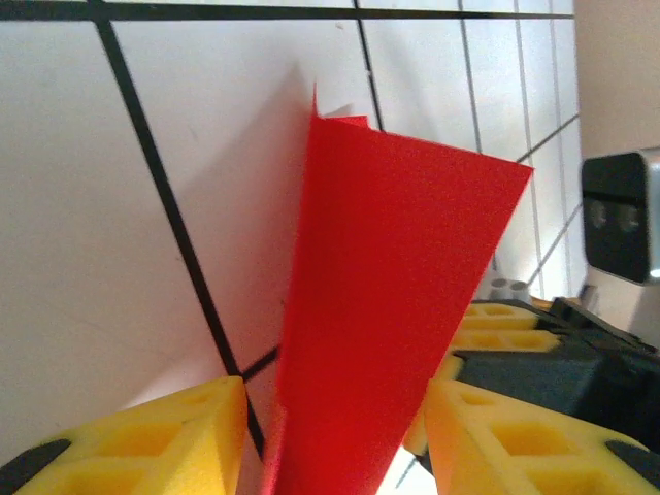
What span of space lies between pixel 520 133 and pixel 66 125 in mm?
303

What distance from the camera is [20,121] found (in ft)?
0.262

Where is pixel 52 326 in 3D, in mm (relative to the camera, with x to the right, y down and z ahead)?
(-58, 16, 85)

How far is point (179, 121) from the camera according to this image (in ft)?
0.344

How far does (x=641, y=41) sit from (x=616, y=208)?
44.9cm

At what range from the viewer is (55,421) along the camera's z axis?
0.086 m

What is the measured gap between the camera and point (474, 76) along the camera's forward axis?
24.1 centimetres

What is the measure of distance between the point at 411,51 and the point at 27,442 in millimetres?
196

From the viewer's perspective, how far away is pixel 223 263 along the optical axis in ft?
0.380

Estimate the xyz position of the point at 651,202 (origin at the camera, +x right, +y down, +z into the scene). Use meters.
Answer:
(0.097, -0.014, 0.121)

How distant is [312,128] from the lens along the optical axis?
0.437 feet

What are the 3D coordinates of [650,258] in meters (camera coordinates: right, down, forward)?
(0.099, 0.003, 0.124)

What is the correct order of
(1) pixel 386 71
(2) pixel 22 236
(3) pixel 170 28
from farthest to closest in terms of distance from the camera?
(1) pixel 386 71
(3) pixel 170 28
(2) pixel 22 236

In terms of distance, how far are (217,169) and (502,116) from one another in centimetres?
23.2

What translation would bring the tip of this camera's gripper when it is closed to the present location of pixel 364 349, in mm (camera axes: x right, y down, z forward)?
(8, -8, 12)

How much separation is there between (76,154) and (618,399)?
0.153 meters

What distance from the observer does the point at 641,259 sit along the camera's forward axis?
0.416 ft

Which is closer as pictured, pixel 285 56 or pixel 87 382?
pixel 87 382

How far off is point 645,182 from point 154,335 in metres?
0.147

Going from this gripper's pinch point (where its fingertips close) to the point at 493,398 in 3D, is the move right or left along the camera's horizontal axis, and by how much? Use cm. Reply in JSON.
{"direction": "right", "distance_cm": 3.1}

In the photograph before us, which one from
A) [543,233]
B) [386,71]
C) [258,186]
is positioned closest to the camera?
[258,186]

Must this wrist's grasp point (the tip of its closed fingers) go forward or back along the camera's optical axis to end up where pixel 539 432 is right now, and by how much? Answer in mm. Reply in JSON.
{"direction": "back", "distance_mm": 23}

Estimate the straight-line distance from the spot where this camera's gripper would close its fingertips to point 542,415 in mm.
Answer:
43

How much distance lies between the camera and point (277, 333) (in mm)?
132

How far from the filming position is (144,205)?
99 mm

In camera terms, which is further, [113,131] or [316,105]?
[316,105]

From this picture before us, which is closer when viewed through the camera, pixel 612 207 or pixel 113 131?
pixel 113 131
